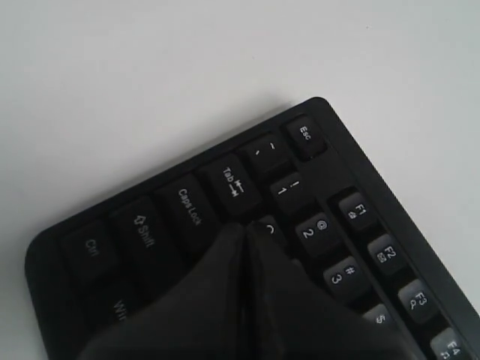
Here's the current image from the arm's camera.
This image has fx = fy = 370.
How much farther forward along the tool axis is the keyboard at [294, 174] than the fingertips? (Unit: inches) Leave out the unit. 1.5
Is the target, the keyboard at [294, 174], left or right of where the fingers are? right
